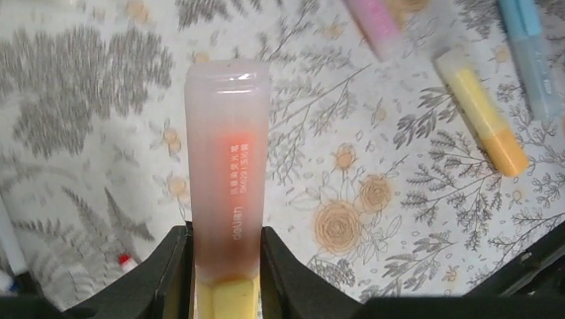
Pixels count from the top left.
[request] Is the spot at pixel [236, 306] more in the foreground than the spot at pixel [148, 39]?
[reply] Yep
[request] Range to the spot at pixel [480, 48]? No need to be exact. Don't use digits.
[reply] Forty centimetres
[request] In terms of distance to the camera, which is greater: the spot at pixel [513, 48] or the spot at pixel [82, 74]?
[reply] The spot at pixel [513, 48]
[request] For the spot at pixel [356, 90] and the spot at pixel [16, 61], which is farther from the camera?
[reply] The spot at pixel [356, 90]
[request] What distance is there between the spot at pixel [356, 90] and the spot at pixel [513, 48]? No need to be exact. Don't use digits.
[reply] Sixteen centimetres
